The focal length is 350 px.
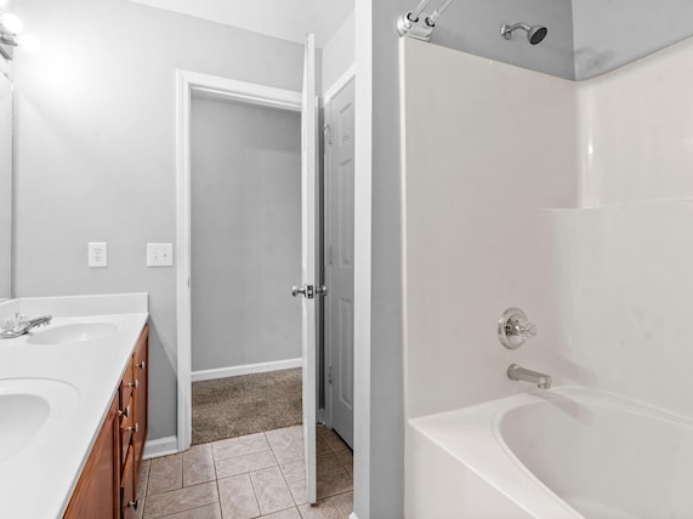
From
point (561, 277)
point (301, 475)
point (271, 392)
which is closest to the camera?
point (561, 277)

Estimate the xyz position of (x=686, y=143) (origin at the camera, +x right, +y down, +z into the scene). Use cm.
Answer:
(113, -39, 123)

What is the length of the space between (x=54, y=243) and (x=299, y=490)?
5.66 feet

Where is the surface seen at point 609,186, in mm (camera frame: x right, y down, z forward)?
(1042, -291, 1447)

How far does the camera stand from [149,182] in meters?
1.93

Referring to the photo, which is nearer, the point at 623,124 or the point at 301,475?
the point at 623,124

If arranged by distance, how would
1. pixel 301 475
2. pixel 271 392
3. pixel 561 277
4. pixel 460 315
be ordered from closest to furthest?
pixel 460 315
pixel 561 277
pixel 301 475
pixel 271 392

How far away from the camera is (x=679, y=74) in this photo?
1.24 metres

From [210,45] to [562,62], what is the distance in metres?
1.85

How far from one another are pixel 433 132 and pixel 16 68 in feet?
6.63

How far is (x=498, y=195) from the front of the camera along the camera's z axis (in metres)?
1.34

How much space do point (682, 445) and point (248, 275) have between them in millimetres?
2902

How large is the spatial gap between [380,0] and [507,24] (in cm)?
58

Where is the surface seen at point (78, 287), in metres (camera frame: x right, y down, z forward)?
(-1.40, 0.15, 1.79)

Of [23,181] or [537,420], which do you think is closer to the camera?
[537,420]

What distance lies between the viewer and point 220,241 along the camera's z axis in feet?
10.2

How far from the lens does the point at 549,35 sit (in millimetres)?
1533

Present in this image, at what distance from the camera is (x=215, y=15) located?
2.02m

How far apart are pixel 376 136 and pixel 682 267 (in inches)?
43.3

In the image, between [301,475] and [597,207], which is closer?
[597,207]

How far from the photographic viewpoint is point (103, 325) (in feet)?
5.39

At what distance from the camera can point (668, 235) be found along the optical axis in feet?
4.10

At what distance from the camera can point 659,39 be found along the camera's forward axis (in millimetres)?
1302
